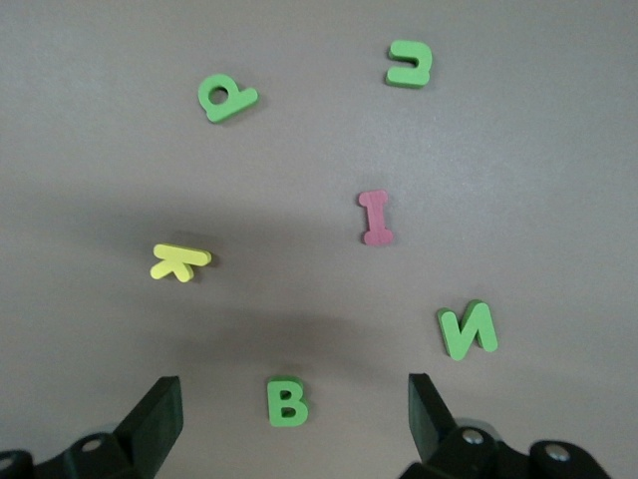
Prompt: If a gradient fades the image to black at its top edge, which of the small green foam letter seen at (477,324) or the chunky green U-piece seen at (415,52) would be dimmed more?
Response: the chunky green U-piece

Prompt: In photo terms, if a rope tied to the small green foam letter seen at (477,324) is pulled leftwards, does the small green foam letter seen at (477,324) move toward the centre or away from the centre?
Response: toward the centre

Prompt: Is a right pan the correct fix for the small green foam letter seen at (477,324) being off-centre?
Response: yes

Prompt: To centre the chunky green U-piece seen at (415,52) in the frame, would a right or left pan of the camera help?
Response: right

